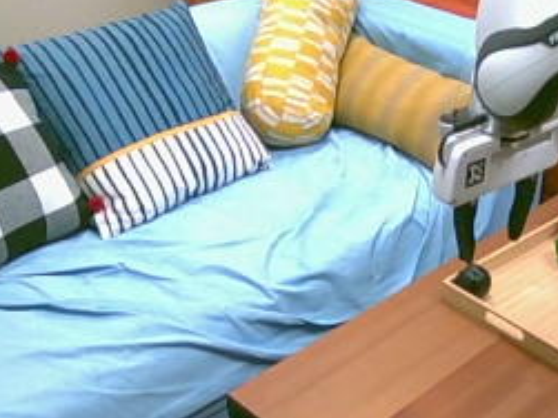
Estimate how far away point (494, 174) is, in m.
1.050
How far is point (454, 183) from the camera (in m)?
1.008
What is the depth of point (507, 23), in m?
0.942
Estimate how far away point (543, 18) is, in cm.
93.4
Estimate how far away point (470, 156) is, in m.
1.005
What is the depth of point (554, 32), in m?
0.815
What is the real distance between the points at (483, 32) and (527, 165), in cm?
18.9
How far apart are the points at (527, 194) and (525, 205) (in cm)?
1.5
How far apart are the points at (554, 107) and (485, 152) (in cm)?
16.6
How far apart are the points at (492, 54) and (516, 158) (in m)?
0.221
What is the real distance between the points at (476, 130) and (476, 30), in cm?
11.0
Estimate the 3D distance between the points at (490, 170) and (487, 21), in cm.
17.2
